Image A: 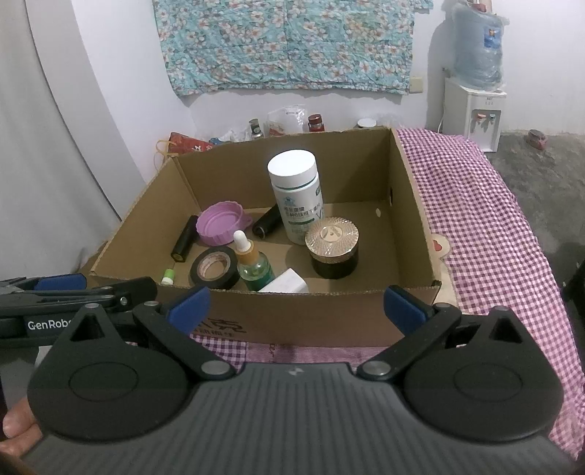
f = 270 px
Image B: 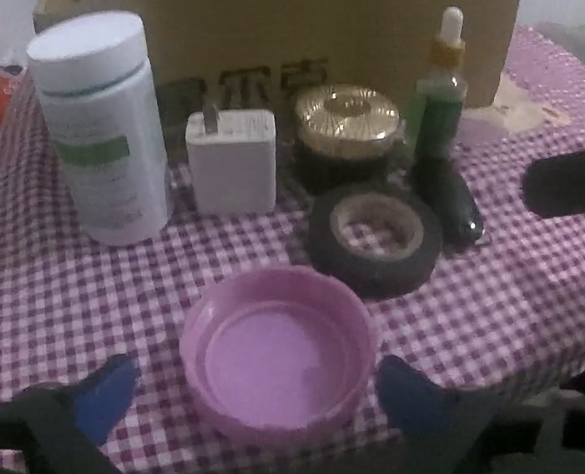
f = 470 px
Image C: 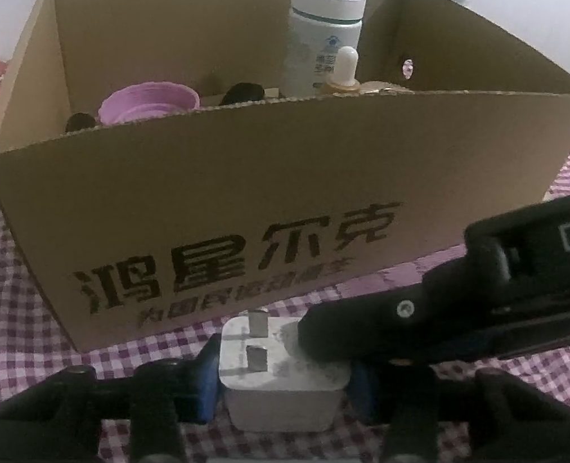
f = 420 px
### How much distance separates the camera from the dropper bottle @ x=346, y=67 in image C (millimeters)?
Roughly 192 mm

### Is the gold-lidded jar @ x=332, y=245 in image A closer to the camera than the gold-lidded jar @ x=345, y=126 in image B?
No

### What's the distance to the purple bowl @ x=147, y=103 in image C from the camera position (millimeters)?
Roughly 302 mm

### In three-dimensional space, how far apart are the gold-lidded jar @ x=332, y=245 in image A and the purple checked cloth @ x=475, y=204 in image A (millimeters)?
Roughly 218 mm

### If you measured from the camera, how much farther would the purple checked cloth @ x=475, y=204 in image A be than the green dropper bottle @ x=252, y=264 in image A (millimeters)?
Roughly 65 mm

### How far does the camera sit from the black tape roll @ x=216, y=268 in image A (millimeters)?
Roughly 344 mm

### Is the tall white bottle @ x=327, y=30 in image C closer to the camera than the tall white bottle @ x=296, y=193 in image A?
Yes

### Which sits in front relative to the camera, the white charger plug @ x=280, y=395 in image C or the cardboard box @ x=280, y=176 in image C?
The white charger plug

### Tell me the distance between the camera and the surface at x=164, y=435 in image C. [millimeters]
Roughly 70 mm

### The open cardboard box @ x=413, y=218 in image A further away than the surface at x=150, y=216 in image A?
No

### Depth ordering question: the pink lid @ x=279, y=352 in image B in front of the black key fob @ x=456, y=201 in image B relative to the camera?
Yes

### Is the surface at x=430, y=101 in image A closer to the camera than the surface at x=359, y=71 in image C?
No

